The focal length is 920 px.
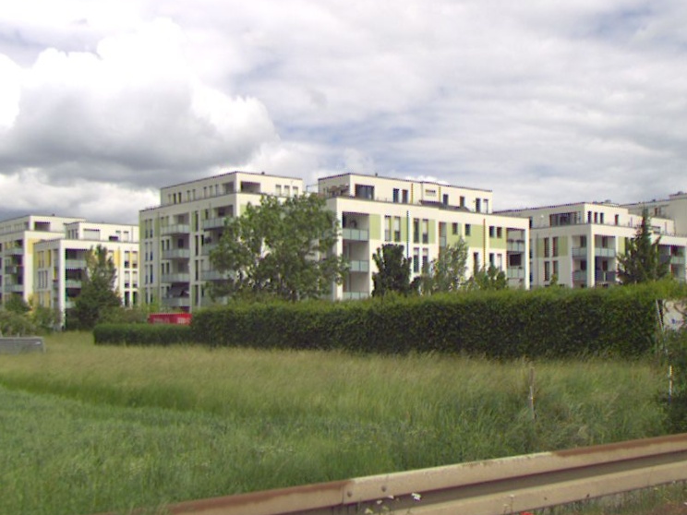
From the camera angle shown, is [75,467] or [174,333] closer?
[75,467]

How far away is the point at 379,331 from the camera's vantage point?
49.5 meters

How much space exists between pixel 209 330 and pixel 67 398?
3530 centimetres

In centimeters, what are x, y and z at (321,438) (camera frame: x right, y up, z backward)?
(-37, -295, -1532)

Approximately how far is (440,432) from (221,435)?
152 inches

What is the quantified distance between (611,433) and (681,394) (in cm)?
884

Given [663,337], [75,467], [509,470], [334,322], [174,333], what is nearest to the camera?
[663,337]

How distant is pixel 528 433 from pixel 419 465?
2.48 m

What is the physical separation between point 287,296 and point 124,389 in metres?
36.4

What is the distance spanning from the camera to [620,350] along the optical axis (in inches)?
1524

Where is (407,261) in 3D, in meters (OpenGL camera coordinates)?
(5.51, -0.39, -79.70)

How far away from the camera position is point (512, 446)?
14955 mm

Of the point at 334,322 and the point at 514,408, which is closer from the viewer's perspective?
the point at 514,408

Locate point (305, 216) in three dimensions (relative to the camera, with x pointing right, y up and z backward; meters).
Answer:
(-2.75, 2.72, -64.43)

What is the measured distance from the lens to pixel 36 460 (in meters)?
13.6

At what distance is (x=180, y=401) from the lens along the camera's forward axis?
24141 mm

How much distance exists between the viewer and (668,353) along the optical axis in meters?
7.94

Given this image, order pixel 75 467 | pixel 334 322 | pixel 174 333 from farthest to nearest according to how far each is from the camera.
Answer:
pixel 174 333 > pixel 334 322 > pixel 75 467

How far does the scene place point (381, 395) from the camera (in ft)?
62.5

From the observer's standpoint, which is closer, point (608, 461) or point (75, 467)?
point (75, 467)

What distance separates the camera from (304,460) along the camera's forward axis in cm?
1301

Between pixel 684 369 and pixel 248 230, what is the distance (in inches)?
2271

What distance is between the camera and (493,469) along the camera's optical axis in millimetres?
14326
